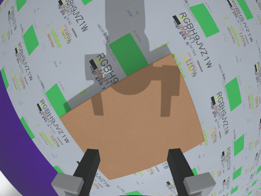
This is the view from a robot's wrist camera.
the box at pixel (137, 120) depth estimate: 16.7cm
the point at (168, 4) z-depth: 14.7cm
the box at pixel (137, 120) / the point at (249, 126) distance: 28.8cm
